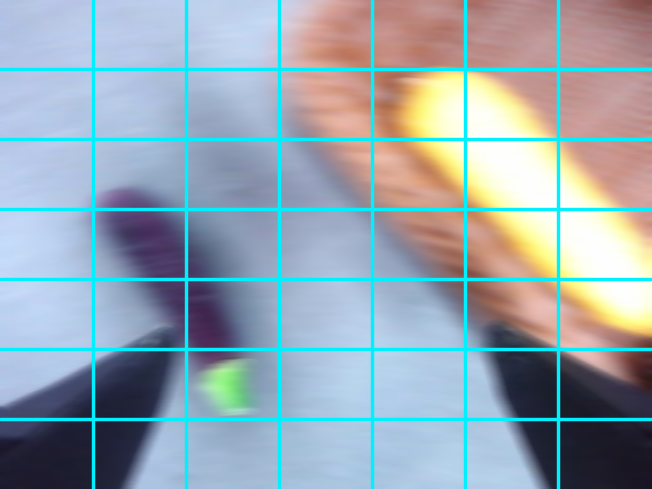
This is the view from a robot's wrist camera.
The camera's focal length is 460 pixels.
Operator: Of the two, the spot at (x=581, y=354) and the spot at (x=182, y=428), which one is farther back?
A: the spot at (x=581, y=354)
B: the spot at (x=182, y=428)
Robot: A
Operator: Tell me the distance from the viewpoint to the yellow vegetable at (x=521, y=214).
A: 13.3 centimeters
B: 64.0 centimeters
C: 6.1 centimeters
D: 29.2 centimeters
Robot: D
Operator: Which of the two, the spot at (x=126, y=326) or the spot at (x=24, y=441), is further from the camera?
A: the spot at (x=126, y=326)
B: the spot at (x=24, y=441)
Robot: A
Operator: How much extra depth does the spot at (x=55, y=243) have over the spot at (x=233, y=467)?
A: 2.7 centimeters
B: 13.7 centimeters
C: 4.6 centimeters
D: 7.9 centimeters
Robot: C
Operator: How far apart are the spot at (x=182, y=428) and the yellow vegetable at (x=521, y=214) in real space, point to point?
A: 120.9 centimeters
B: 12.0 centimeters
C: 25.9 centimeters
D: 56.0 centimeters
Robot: C
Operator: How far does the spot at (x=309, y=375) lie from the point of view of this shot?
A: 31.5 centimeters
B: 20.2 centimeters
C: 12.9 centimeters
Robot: A
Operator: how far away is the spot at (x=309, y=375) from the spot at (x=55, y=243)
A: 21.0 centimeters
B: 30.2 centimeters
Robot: A
